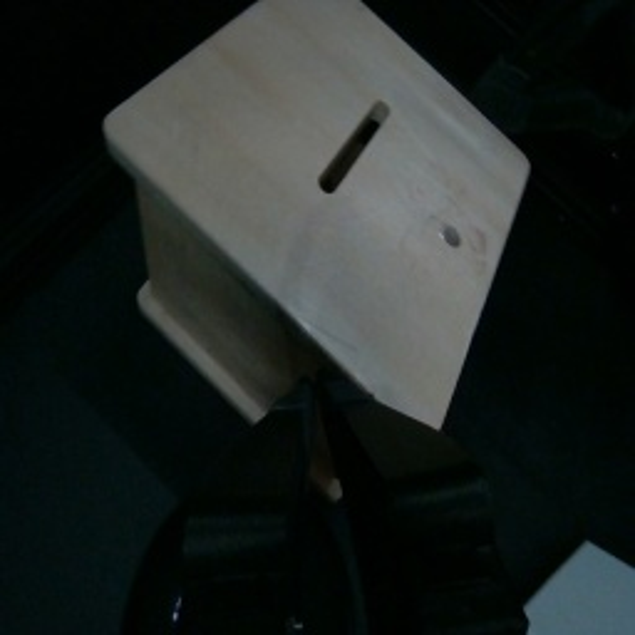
### Estimate depth: the spot at x=452, y=517. Tell me briefly.
Depth: 2.8 inches.

### the depth at the spot at x=207, y=549? Tell me briefly.
2.7 inches or so.

### depth from camera for the spot at x=435, y=509
Tell me briefly.
The spot at x=435, y=509 sits about 2.8 inches away.

### What's the camera's distance to the spot at x=445, y=497? Tell me briefly.
The camera is 2.8 inches from the spot at x=445, y=497.

